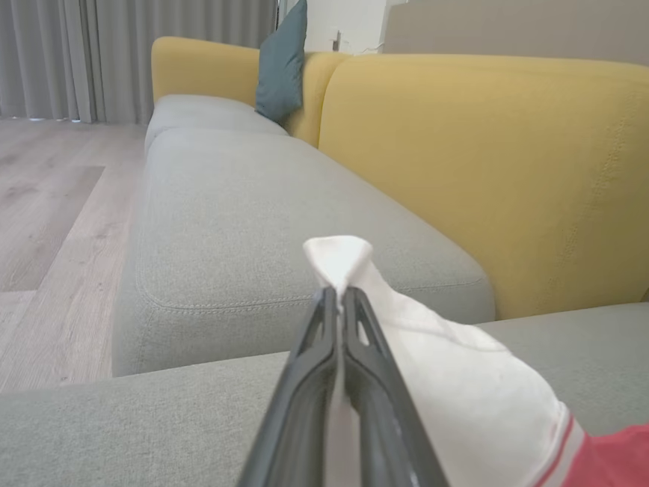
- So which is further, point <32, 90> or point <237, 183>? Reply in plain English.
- Point <32, 90> is deeper.
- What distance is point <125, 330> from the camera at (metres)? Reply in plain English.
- It's roughly 0.43 m from the lens.
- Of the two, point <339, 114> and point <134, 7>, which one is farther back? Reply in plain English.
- Point <134, 7> is further.
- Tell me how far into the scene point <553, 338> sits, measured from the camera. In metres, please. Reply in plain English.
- I'd say 0.37 m.
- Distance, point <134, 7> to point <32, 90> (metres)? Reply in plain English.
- roughly 0.99 m
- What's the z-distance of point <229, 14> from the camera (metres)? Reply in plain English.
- It's 3.09 m away.
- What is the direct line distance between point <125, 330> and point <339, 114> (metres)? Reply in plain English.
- Somewhere around 1.05 m.
